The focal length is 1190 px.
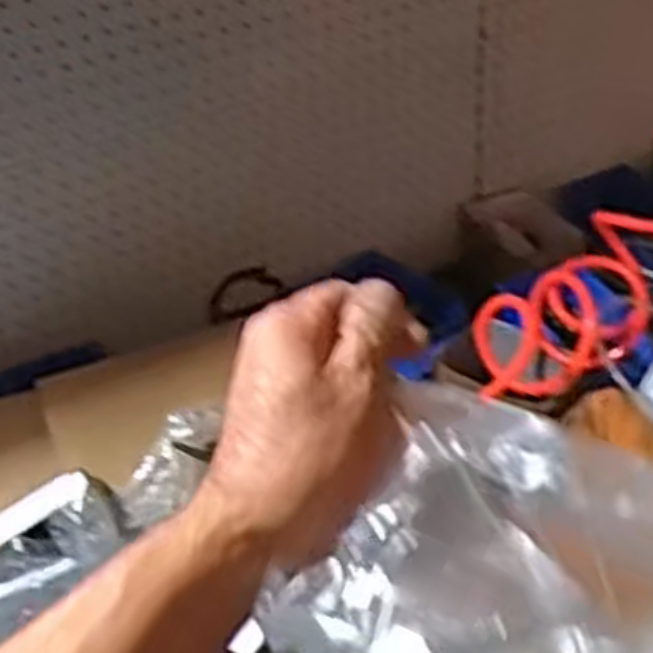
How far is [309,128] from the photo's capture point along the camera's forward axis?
4.635 feet

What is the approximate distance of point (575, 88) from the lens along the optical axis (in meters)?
1.600

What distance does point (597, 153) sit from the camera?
66.71 inches

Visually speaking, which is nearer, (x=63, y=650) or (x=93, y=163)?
(x=63, y=650)

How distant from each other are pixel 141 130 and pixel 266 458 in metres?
0.914

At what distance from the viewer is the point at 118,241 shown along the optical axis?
1334 millimetres

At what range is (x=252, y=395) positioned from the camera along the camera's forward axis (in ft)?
1.530

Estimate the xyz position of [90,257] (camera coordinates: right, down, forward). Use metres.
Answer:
(-0.263, -0.077, 1.319)

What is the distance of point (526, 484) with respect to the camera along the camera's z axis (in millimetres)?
474

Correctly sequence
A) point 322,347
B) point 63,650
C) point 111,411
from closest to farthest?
point 63,650 → point 322,347 → point 111,411

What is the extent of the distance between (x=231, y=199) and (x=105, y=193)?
0.544 ft

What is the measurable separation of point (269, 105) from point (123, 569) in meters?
1.020

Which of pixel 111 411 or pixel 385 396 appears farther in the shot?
pixel 111 411

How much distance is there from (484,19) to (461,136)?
0.146 metres

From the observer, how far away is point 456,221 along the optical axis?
154.2 centimetres

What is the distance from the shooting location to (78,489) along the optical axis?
108.8 centimetres

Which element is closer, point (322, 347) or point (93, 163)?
point (322, 347)

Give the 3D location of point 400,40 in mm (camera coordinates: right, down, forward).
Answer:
(87, -340, 1418)

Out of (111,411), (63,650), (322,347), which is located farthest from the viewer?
(111,411)

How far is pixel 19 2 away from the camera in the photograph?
1.165 metres

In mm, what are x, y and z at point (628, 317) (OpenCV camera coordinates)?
(316, -10, 1260)

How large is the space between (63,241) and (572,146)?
0.736 m

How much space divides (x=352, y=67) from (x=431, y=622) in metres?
1.082
